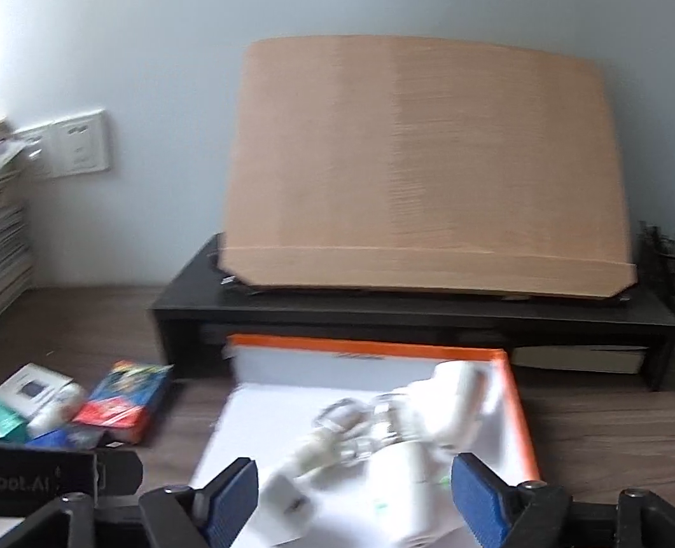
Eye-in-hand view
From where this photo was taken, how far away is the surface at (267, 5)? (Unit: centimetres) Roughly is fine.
Its depth is about 49 centimetres.
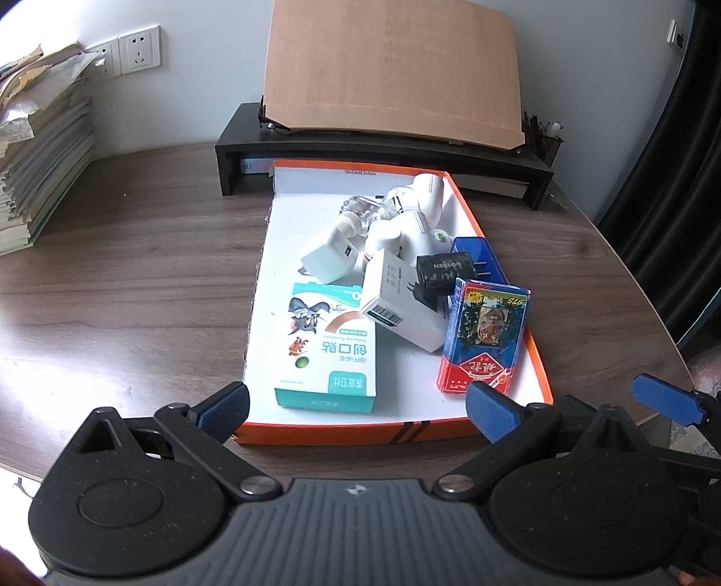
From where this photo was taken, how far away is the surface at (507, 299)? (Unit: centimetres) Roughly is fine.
Its depth is about 23 centimetres.
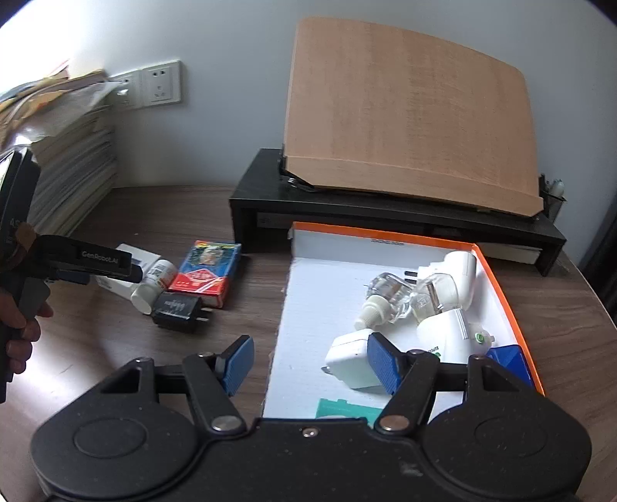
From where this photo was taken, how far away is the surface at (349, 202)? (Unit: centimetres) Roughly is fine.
Its depth is about 31 centimetres.
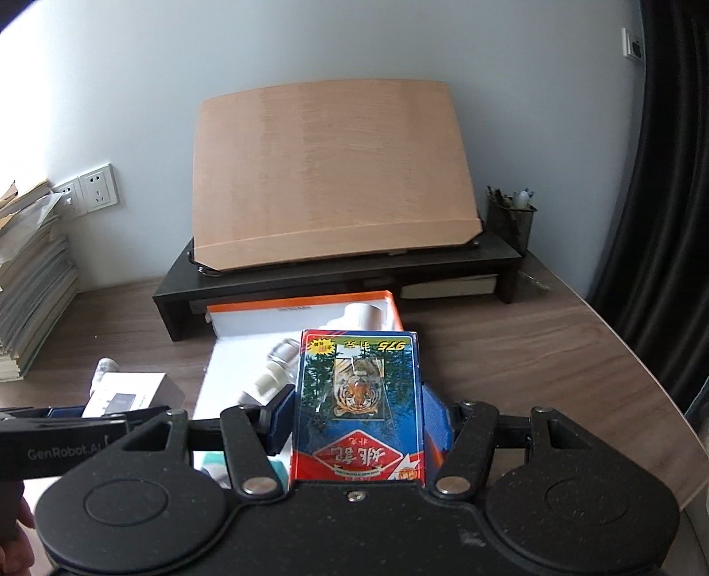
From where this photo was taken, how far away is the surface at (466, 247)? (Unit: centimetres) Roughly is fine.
Its depth is about 43 centimetres.
